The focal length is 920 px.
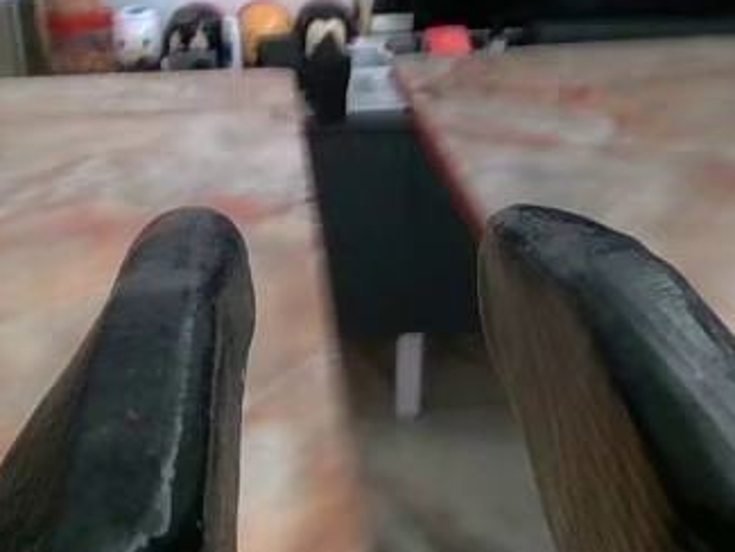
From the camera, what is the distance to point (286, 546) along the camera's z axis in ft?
1.062

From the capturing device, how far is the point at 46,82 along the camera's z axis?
0.885m

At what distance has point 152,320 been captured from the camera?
7.2 centimetres

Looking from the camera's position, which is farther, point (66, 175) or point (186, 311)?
point (66, 175)

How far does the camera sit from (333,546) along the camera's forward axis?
325 mm

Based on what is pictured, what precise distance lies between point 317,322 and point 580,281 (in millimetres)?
380

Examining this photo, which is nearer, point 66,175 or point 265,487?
point 265,487

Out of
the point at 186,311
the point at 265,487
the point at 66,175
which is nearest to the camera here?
the point at 186,311

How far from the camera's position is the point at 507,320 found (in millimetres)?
101

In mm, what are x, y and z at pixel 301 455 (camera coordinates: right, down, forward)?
(-27, 70, 367)

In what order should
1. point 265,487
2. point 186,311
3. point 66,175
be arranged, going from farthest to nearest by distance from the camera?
point 66,175 → point 265,487 → point 186,311

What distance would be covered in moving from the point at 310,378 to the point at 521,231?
324 mm

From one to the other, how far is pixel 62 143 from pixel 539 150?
37.7 cm

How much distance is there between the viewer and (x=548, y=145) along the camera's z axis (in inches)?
27.34

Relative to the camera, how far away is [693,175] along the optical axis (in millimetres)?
633

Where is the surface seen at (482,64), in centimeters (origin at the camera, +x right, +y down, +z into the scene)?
(11.4, -21.6, 92.8)

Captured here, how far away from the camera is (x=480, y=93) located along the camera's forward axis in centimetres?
83.7

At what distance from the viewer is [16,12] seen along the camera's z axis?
3.999ft

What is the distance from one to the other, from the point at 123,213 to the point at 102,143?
16.4 centimetres

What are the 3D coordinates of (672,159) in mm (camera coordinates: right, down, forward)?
(212, -83, 662)

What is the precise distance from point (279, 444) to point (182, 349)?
31.0 cm

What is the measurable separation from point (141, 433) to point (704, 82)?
2.899 ft
